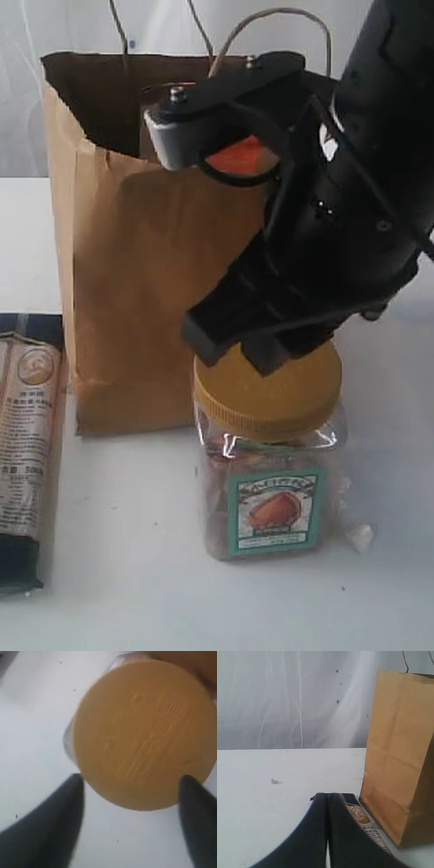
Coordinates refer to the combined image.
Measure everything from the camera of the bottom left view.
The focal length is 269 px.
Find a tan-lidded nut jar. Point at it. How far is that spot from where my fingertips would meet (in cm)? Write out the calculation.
Where the fingertips would meet: pixel (129, 800), depth ≈ 12.0 cm
Tan-lidded nut jar: pixel (148, 731), depth ≈ 15.0 cm
Ahead = object depth − fingertip depth = 15.0 − 12.0 = 3.0 cm
Right of the fingertips ≈ 1.0 cm
Down from the fingertips ≈ -3.0 cm
Straight-line distance = √(ahead² + right² + down²) = √(3.0² + 1.0² + (-3.0)²) = 4.4 cm
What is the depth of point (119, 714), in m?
0.149
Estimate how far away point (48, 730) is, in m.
0.311
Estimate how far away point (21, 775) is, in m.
0.311
